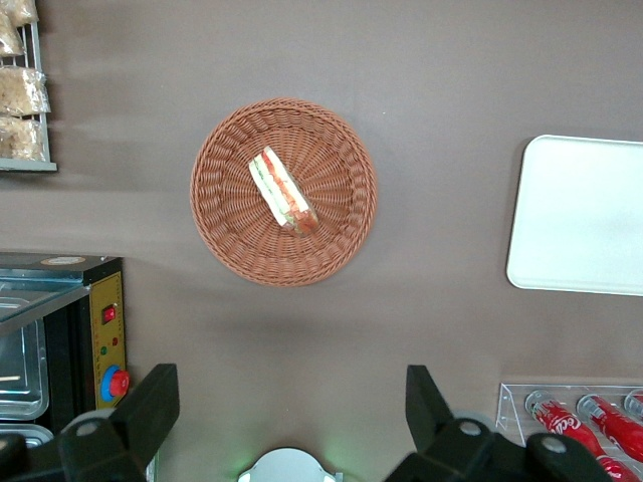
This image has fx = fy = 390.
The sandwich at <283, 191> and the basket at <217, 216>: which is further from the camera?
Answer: Probably the basket.
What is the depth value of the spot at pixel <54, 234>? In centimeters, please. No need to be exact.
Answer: Somewhere near 67 centimeters.
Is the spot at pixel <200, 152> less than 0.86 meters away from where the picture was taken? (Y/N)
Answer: Y
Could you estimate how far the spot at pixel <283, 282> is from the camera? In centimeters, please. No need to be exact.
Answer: I'd say 63 centimeters.
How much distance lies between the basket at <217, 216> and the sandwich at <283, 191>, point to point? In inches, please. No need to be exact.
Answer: 6 inches or so.
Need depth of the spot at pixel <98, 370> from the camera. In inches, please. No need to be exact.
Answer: Its depth is about 24 inches.
